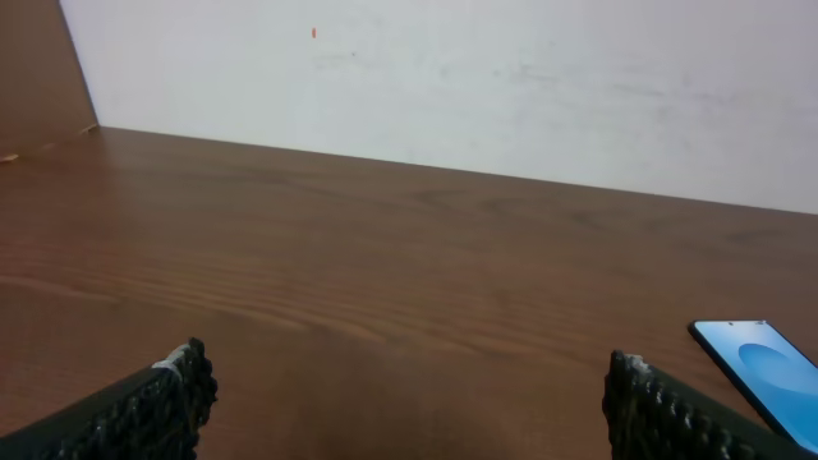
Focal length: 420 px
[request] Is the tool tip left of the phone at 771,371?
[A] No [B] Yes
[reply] B
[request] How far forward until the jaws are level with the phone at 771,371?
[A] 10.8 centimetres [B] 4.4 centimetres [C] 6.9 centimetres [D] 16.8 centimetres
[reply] D
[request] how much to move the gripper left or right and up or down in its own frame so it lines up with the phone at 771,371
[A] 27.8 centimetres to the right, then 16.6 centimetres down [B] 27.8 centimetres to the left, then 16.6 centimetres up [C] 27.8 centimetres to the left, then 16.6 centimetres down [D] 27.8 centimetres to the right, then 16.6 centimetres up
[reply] A
